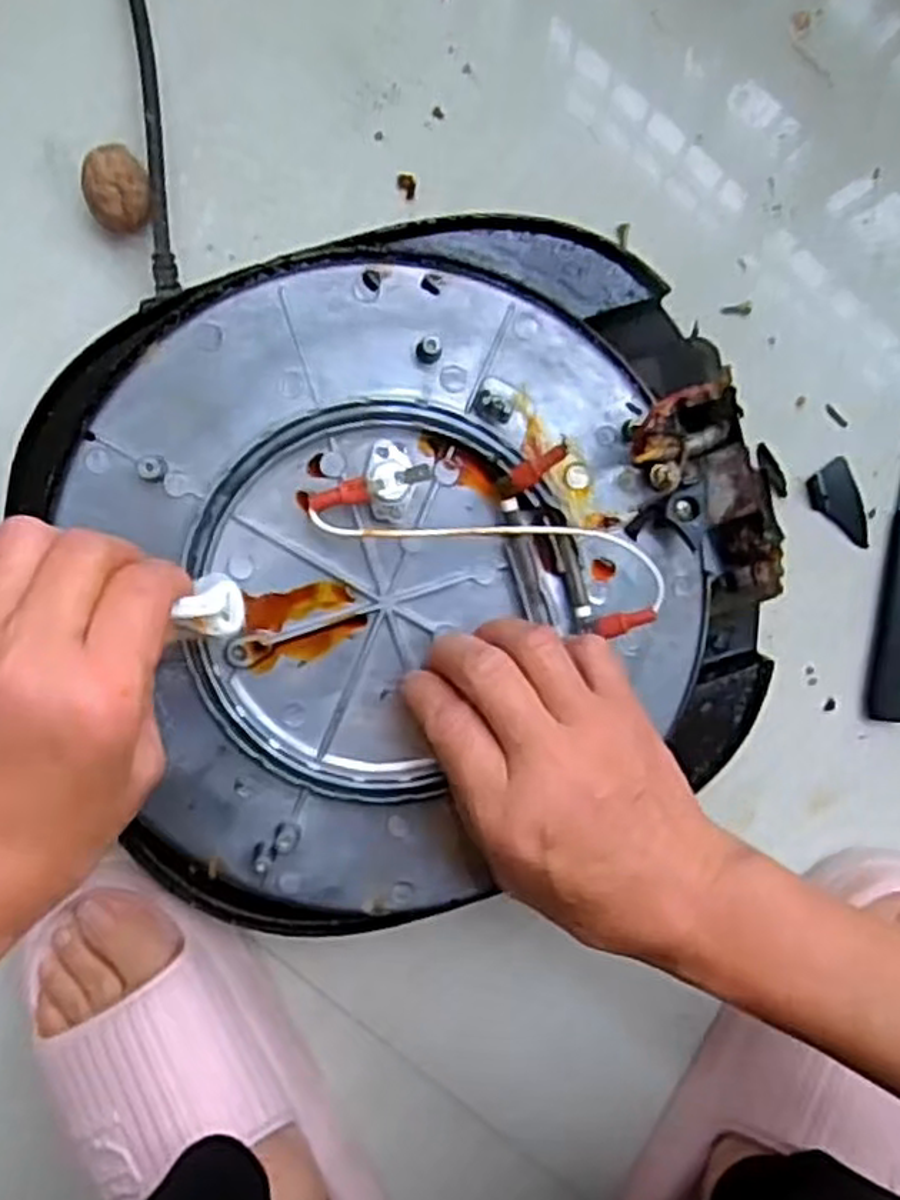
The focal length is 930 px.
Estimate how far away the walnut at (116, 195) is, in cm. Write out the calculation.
Edge pixels: (116, 144), (116, 236)
Physical span: about 4.1 cm
Apparent span = 236 - 144 = 92 px
Distance from the camera = focal length * physical span / apparent span = 930 * 4.1 / 92 = 41.4 cm
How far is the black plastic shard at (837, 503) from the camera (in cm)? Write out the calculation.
Edge pixels: (826, 463), (863, 549)
Physical span: about 4.5 cm
Apparent span = sqrt((863 - 826)^2 + (549 - 463)^2) = 94 px
Distance from the camera = focal length * physical span / apparent span = 930 * 4.5 / 94 = 44.5 cm
